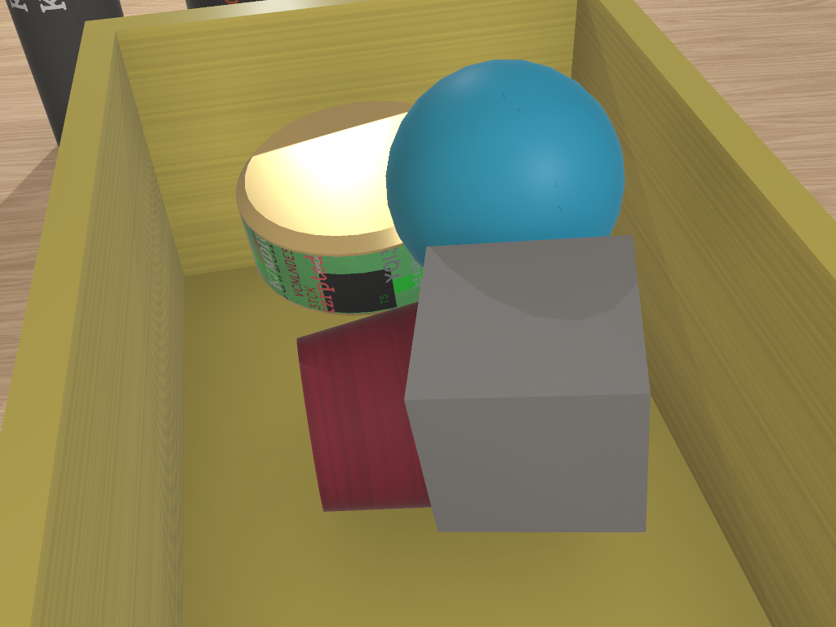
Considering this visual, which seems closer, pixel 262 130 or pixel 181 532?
pixel 181 532

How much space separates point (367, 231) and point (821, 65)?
387 millimetres

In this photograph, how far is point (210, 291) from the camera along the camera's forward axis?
395 millimetres

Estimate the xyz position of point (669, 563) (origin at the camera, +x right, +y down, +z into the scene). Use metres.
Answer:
(0.081, 0.080, 0.286)

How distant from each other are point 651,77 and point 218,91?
165mm

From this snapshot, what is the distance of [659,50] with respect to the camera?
297 mm

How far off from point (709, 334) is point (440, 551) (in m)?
0.111

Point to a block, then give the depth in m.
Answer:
(531,387), 0.184 m

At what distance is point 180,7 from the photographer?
63.6 centimetres

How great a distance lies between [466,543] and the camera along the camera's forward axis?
0.967ft

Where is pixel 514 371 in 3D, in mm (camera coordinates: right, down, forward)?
(20, 12, 188)

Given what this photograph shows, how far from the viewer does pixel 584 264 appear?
208mm

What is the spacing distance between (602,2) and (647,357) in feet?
0.435

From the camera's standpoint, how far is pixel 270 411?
13.44 inches

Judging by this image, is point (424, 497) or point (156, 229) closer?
point (424, 497)

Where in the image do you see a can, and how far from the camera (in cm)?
[329, 212], 28.4 cm

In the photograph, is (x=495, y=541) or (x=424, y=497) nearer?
(x=424, y=497)

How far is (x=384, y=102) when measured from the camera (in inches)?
12.87

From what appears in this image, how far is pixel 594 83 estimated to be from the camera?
0.347 metres
